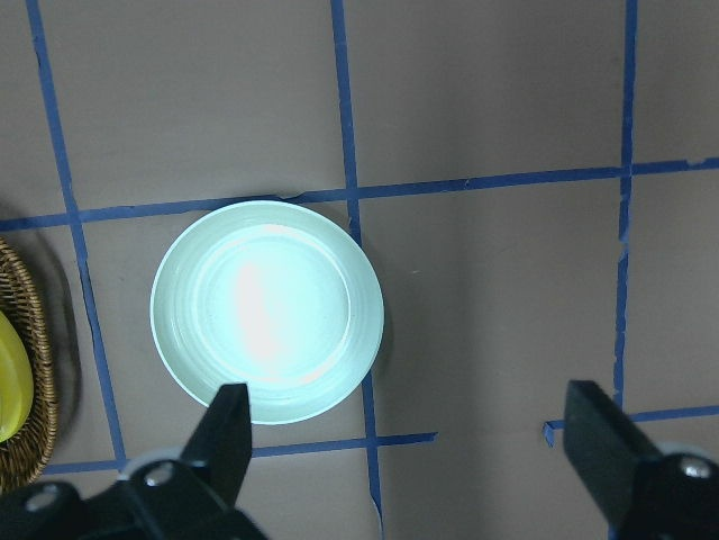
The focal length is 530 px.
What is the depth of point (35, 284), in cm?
46.1
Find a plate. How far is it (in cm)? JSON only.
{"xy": [269, 309], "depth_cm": 46.8}
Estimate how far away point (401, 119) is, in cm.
44.2
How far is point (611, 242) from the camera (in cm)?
47.1
